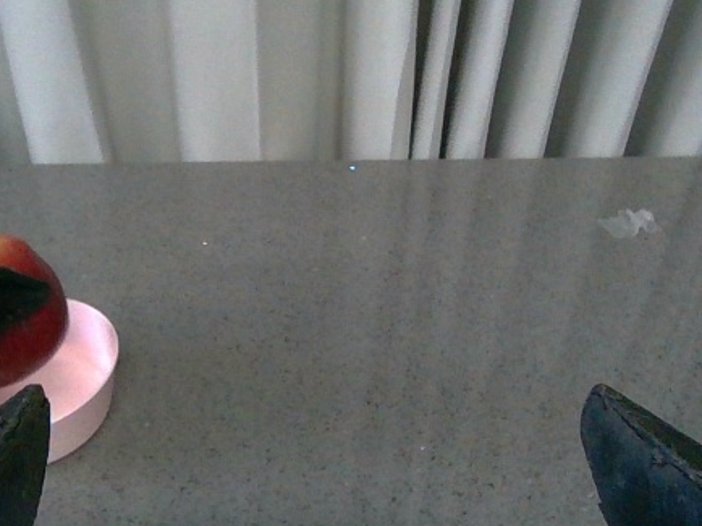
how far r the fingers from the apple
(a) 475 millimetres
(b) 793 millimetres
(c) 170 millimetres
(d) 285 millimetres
d

